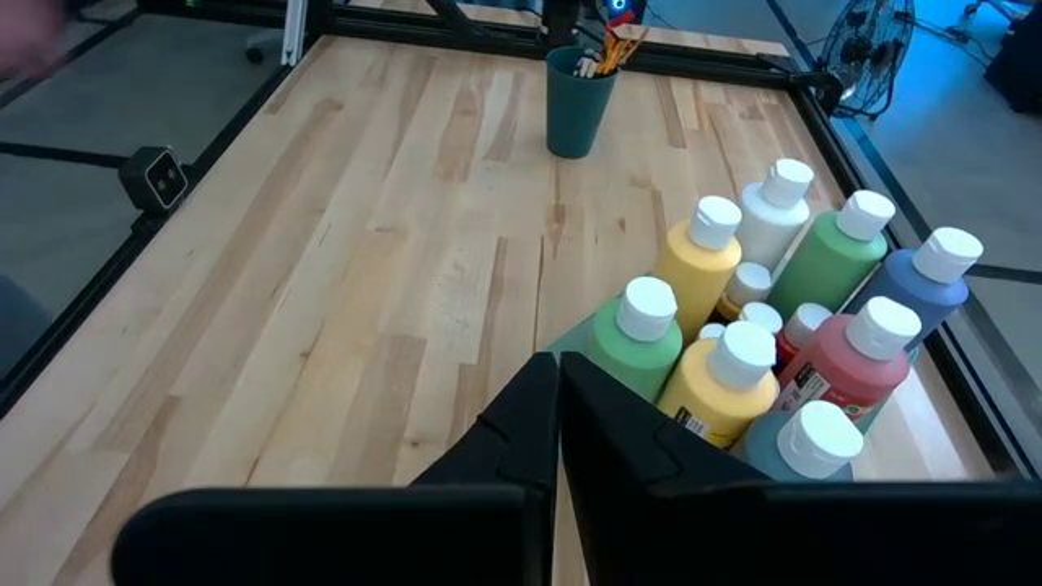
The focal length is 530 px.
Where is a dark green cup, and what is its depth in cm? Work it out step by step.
Position in the image: (577, 95)
Edges: (582, 48), (582, 157)
Apparent size = 157 − 48 = 109 px
Physical size ≈ 12.0 cm
Depth = focal length × physical size ÷ apparent size = 530 × 12.0 ÷ 109 = 58.3 cm
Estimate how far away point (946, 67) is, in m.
3.15
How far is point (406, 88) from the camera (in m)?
0.71
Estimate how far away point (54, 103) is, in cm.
203.9
